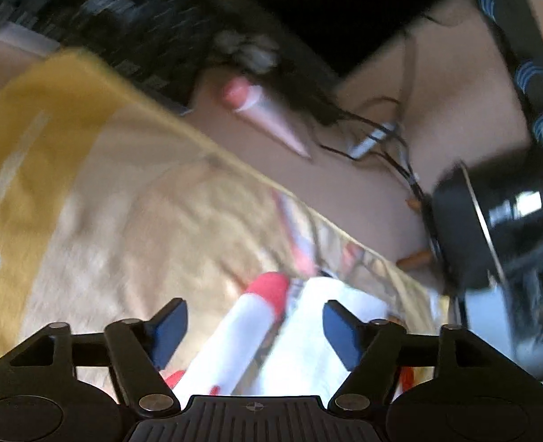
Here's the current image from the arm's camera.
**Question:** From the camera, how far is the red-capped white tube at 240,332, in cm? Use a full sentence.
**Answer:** From where the picture was taken, the red-capped white tube at 240,332 is about 19.9 centimetres away.

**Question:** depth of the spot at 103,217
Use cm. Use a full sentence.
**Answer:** The spot at 103,217 sits 19.0 centimetres from the camera.

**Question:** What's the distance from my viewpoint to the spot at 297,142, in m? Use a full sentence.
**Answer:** In camera coordinates, the spot at 297,142 has a depth of 0.365 metres.

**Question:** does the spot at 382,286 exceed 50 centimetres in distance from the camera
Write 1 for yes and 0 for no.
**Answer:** 0

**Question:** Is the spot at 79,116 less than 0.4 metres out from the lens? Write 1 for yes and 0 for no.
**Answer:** 1

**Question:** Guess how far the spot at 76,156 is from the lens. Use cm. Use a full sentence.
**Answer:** In camera coordinates, the spot at 76,156 has a depth of 18.9 centimetres.

